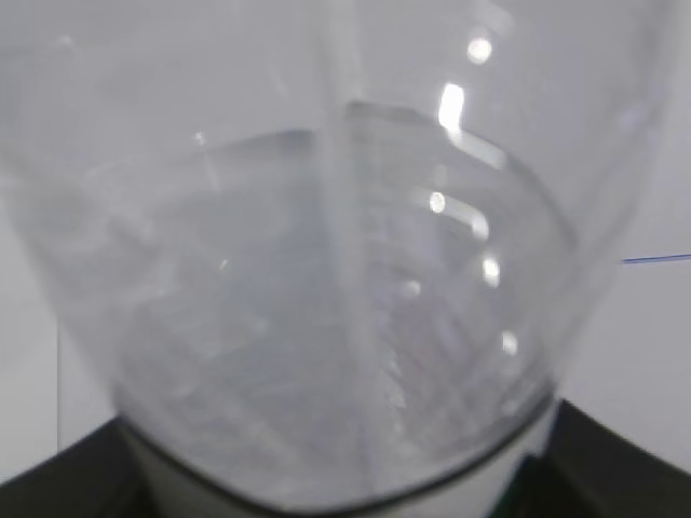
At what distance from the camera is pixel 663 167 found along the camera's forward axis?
0.954ft

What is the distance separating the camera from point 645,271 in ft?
0.87

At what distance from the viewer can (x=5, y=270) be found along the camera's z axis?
325mm

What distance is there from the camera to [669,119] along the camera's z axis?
0.30 m

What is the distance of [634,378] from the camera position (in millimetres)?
246
